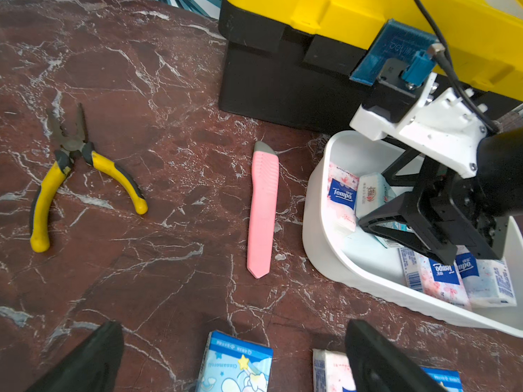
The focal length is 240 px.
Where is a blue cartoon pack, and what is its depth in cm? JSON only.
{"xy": [236, 373], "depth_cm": 18.0}
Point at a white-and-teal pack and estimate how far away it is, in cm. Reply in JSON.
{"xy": [371, 194], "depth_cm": 26.1}
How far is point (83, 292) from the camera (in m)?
0.203
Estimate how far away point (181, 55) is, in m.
0.364
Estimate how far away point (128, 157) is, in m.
0.269
